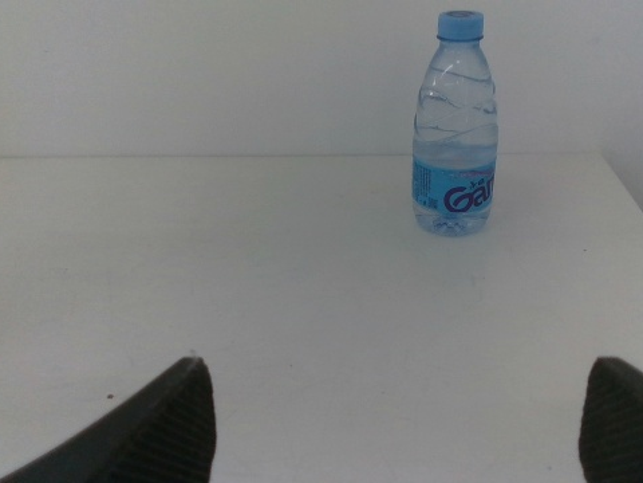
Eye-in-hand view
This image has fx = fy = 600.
The gap from the gripper tips to the bottle is around 34.7 centimeters.
